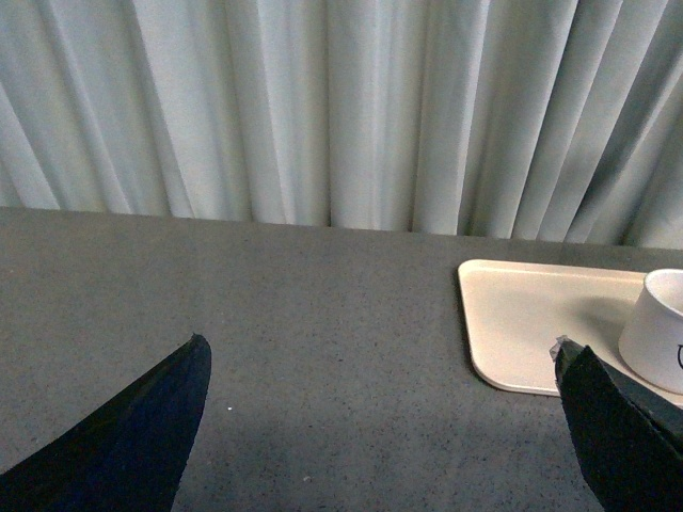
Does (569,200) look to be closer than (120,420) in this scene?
No

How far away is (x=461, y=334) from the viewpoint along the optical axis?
0.469 m

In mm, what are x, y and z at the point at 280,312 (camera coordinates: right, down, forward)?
(-71, 58, 496)

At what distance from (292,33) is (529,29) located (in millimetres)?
291

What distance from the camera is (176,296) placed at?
1.711 ft

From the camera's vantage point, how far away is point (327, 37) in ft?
1.798

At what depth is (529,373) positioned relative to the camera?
414mm

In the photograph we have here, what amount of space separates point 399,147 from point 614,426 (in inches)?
22.83

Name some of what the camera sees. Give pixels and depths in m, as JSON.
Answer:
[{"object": "mug", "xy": [662, 331], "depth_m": 0.371}]

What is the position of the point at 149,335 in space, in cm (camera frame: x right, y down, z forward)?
(-20.6, 7.9, 45.7)

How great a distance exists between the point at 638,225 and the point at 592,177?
0.425 ft

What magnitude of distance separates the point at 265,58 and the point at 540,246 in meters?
0.480

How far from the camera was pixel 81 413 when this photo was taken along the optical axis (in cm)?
36.7

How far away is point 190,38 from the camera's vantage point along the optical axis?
56.3 centimetres

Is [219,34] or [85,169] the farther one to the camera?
[85,169]

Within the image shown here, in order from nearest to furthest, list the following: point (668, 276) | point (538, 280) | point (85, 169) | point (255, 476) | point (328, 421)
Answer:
point (255, 476) → point (328, 421) → point (668, 276) → point (538, 280) → point (85, 169)

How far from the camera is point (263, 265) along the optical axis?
590 mm

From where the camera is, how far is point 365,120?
576 millimetres
